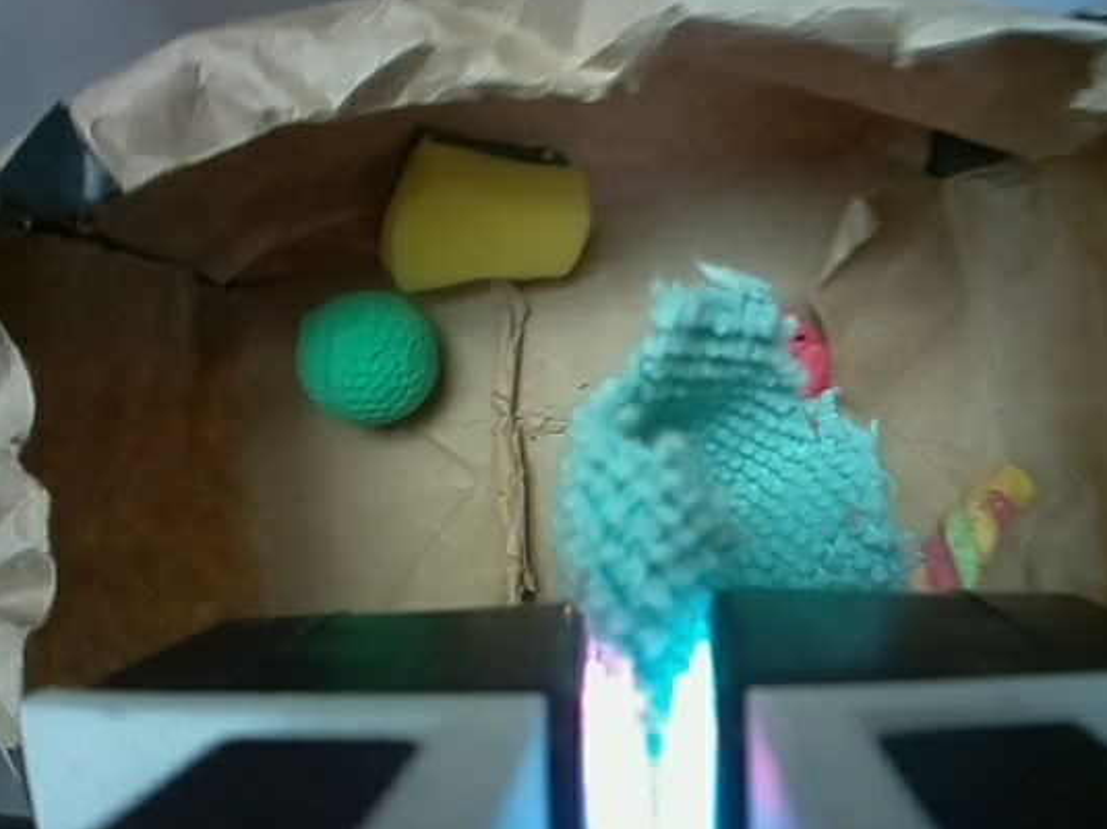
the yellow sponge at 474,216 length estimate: 59 mm.
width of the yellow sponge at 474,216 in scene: 37 mm.
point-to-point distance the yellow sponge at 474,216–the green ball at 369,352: 51 mm.
